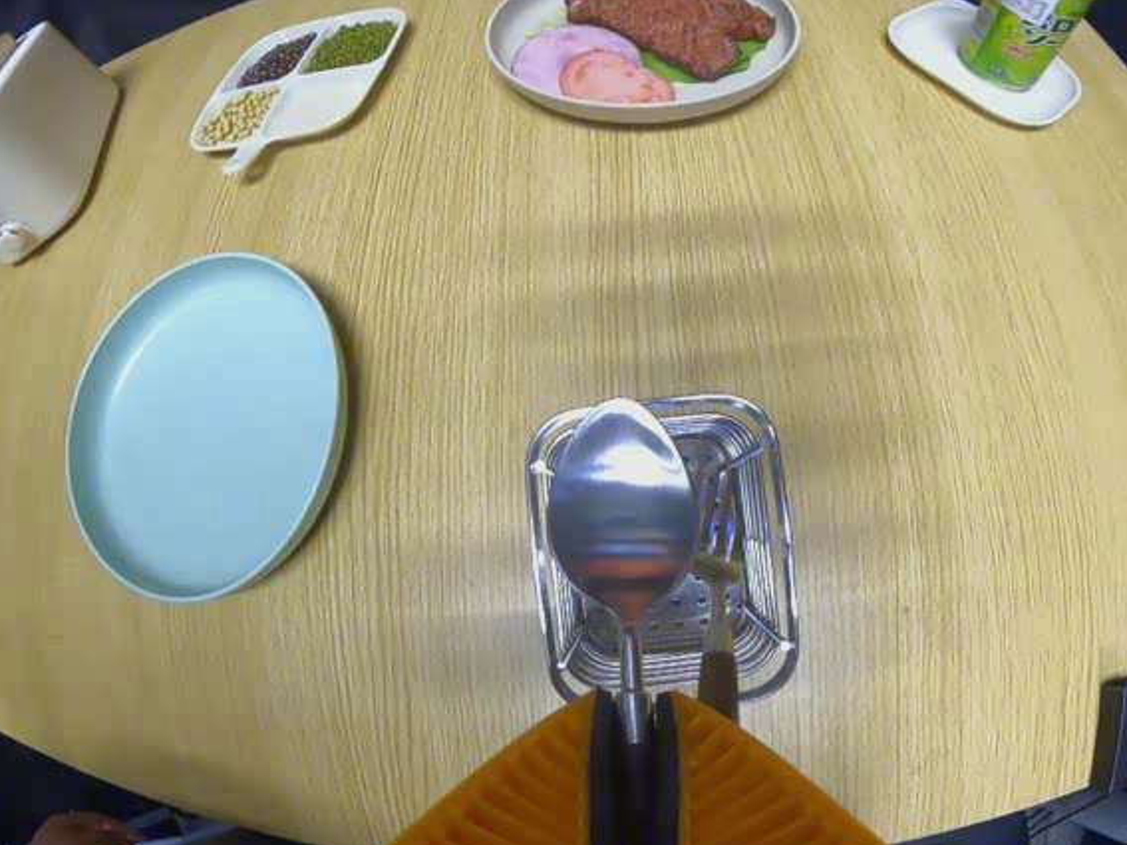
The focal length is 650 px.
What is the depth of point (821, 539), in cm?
28.4
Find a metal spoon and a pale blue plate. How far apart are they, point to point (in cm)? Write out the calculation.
Metal spoon: pixel (625, 513), depth ≈ 14.7 cm
Pale blue plate: pixel (209, 404), depth ≈ 31.0 cm
Difference in the image plane ≈ 24.0 cm
Depth difference = 31.0 - 14.7 = 16.3 cm
Straight-line distance = √(difference in the image plane² + depth difference²) = √(24.0² + 16.3²) = 29.0 cm
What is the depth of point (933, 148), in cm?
33.1
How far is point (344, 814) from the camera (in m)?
0.27
